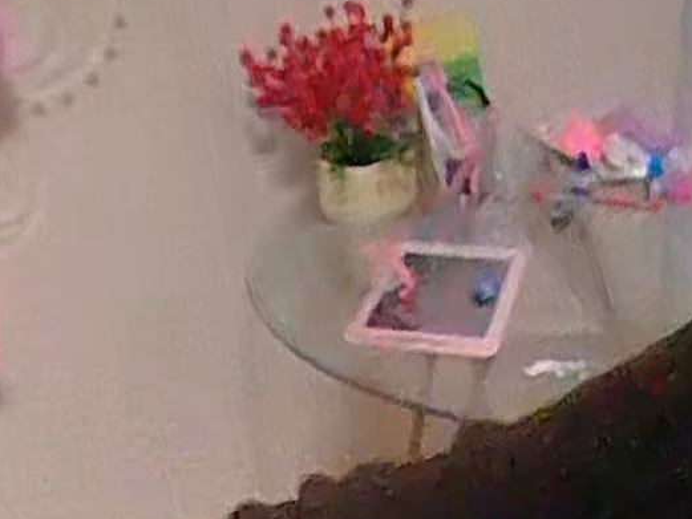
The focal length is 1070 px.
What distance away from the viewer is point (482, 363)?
3.210ft

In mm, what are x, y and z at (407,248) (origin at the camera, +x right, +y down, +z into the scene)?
(65, -11, 1132)

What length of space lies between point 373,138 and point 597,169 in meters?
0.27

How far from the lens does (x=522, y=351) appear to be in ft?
3.25

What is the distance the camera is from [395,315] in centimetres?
104.2

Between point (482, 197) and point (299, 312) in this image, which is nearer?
point (482, 197)

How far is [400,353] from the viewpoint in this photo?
92.5 centimetres

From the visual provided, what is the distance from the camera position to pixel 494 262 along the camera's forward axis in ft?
3.58

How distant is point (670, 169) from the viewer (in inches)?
46.37

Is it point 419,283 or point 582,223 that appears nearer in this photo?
point 419,283

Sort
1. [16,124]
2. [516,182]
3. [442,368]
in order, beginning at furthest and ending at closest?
[516,182]
[16,124]
[442,368]

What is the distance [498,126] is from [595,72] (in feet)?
0.99

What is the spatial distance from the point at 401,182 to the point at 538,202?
15.1 cm

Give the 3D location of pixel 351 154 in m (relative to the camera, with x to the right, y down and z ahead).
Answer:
(0.006, -0.110, 1.119)

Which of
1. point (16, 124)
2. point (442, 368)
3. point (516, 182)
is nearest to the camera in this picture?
point (442, 368)

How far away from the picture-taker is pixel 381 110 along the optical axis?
113.0 cm

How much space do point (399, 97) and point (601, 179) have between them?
255mm

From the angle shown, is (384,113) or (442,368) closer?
(442,368)

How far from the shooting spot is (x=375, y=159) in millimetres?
1145

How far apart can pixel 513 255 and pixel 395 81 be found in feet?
0.78

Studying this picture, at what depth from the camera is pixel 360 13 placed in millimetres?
1085

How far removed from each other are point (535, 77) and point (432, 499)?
3.653ft

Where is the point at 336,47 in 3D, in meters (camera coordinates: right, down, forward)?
(-0.009, -0.212, 1.066)
